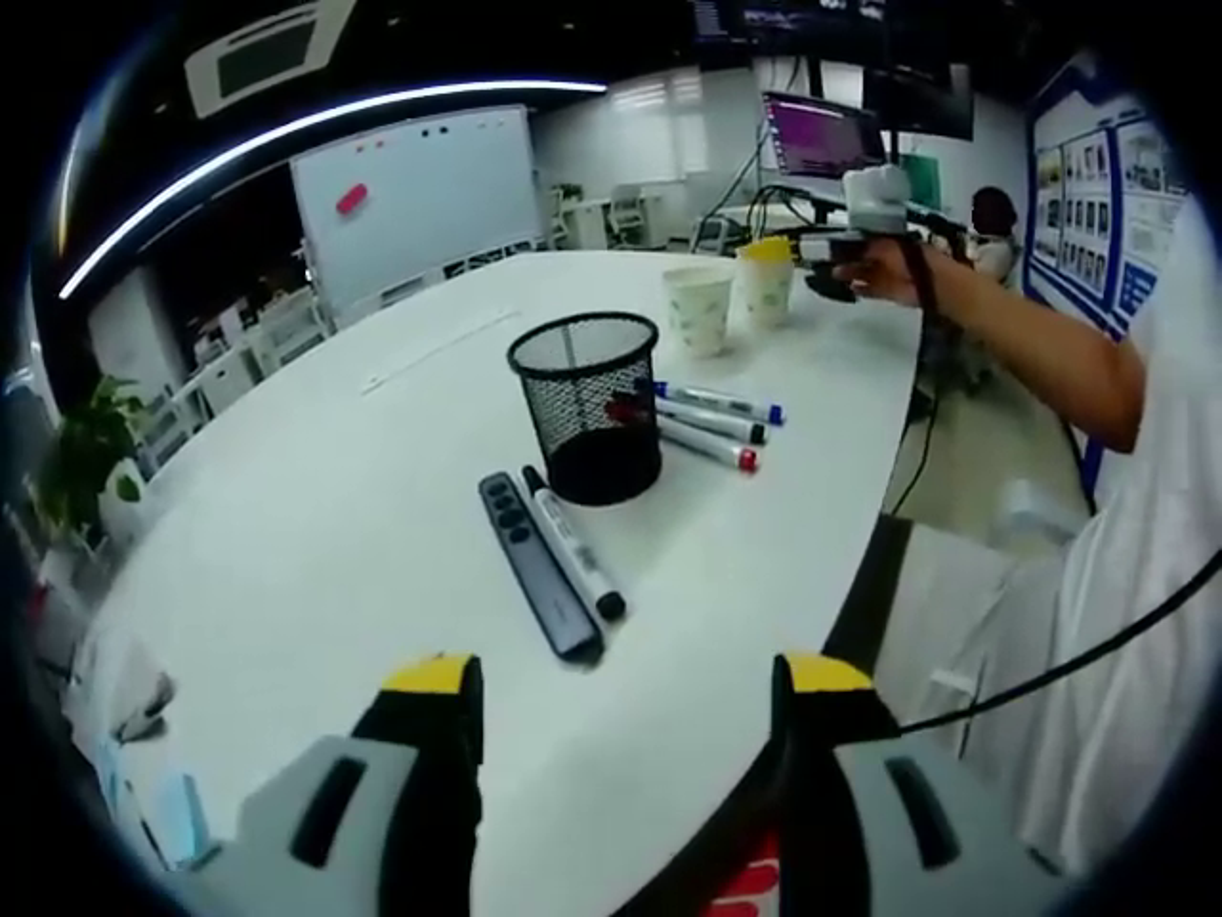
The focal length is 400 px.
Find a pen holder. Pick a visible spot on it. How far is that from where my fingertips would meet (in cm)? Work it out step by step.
Where the fingertips would meet: pixel (618, 621), depth: about 12.4 cm
Pen holder: pixel (587, 459), depth: about 23.6 cm
Ahead = object depth - fingertip depth = 23.6 - 12.4 = 11.2 cm
Right of the fingertips: about -2.0 cm
Down from the fingertips: about -5.4 cm
Straight-line distance = sqrt(ahead^2 + right^2 + down^2) = sqrt(11.2^2 + (-2.0)^2 + (-5.4)^2) = 12.6 cm
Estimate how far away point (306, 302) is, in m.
2.14
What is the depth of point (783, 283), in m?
0.41
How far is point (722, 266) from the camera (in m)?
0.72
